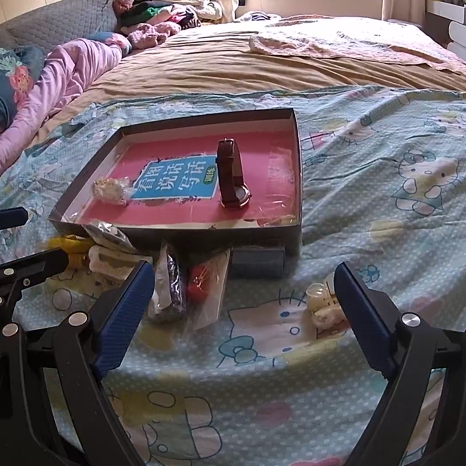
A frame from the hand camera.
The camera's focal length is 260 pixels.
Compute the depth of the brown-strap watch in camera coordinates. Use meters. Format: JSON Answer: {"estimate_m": 0.256}
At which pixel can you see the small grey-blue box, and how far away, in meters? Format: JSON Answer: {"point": [257, 260], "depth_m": 0.213}
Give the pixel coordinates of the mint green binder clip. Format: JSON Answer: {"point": null}
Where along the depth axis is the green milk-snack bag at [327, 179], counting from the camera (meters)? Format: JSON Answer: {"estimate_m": null}
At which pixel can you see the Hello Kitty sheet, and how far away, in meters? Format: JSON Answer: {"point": [419, 214], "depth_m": 0.237}
